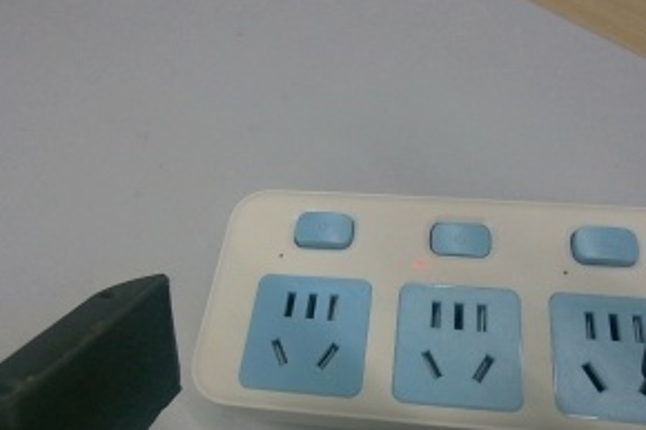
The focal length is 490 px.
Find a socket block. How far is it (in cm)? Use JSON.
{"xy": [306, 339], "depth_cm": 13.5}
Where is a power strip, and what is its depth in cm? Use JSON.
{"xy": [415, 315], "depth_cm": 13.6}
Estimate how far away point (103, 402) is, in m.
0.070
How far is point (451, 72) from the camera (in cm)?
22.1
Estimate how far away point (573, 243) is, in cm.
14.2
